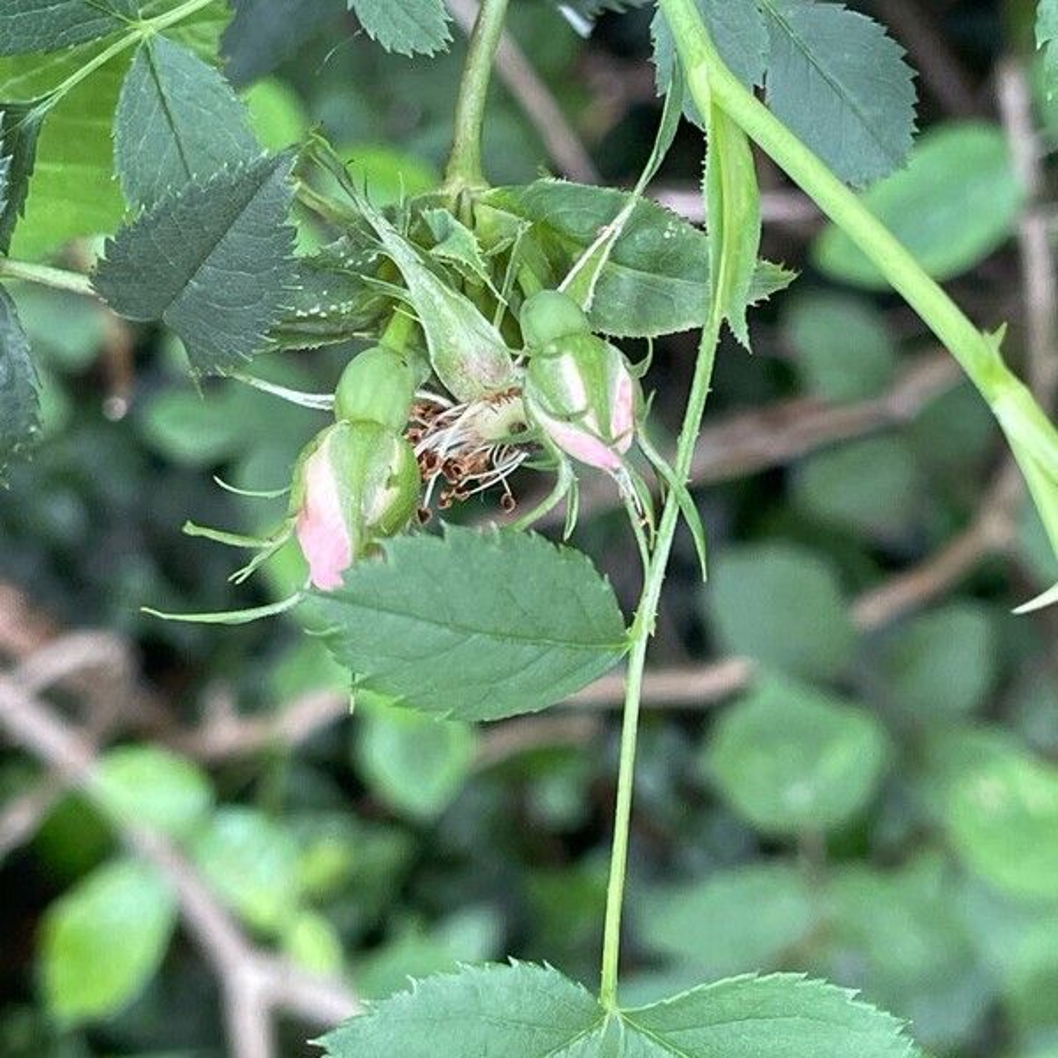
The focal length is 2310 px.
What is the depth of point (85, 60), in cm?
24.7
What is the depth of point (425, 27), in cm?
22.0
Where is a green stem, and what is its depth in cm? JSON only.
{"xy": [637, 653], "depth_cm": 22.4}
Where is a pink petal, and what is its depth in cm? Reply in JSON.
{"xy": [323, 524], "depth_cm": 21.4}
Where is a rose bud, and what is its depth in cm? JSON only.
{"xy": [577, 383], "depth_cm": 21.0}
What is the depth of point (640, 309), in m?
0.224
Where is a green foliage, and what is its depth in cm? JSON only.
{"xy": [475, 623], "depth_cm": 22.0}
